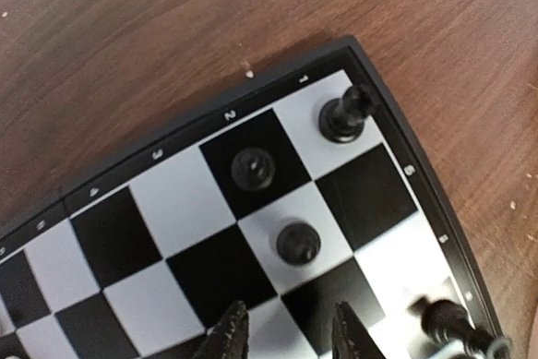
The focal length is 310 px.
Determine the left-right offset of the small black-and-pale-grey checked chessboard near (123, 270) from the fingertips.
6.5 centimeters left, more or less.

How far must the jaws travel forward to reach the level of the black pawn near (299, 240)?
Still 2.1 centimeters.

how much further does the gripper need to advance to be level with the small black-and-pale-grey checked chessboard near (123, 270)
1.2 centimeters from the fingertips.

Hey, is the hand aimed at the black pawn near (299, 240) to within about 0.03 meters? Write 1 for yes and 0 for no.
1

